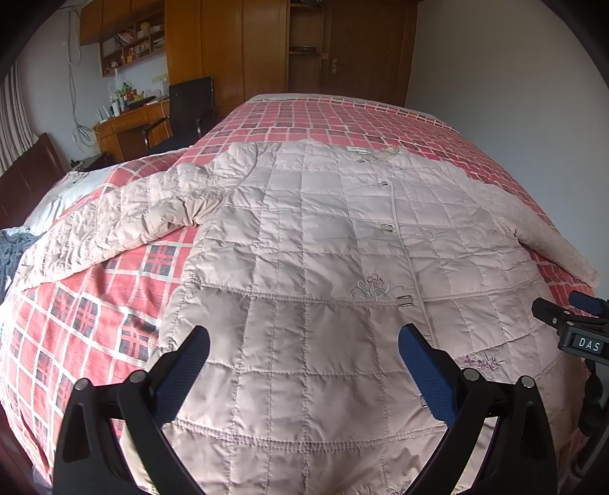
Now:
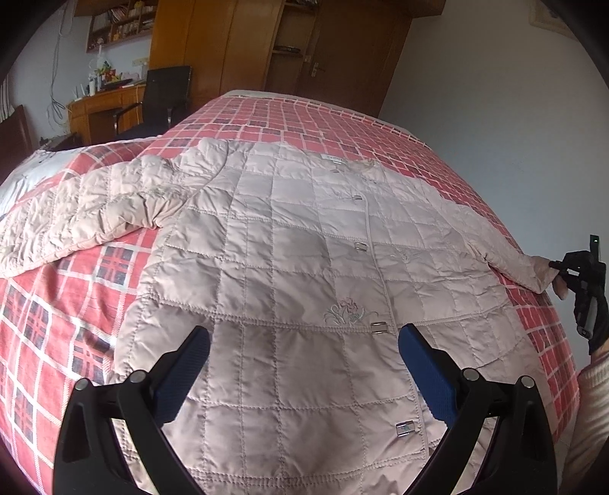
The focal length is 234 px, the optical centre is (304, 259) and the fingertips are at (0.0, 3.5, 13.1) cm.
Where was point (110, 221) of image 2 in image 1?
[154, 222]
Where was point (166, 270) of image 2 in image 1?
[206, 258]
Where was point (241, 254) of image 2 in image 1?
[274, 240]
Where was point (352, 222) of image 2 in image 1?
[378, 206]
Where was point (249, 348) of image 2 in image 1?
[281, 320]
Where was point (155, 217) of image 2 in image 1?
[194, 216]
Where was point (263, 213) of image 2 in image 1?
[293, 204]
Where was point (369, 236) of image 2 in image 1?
[395, 218]
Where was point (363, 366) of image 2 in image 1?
[388, 336]
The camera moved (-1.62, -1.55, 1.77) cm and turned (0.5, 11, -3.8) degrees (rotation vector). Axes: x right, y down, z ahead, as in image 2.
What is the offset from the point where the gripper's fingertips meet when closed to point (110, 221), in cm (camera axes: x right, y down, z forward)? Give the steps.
In image 1: (154, 222)
Lens distortion: too large to triangulate
Depth ≈ 17.7 cm
Right of the camera ≈ -19.9 cm
Down from the camera ≈ -3.9 cm
Offset = (right, down, depth) − fingertips = (-19.9, -3.9, 17.7) − (0.0, 3.5, 13.1) = (-19.9, -7.4, 4.6) cm
Between the fingers? no
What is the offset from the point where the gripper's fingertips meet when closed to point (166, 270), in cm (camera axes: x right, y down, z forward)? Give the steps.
In image 1: (206, 258)
Lens distortion: too large to triangulate
Depth ≈ 16.8 cm
Right of the camera ≈ -11.4 cm
Down from the camera ≈ 0.9 cm
Offset = (right, down, depth) − fingertips = (-11.4, 0.9, 16.8) − (0.0, 3.5, 13.1) = (-11.4, -2.6, 3.7) cm
Between the fingers? no
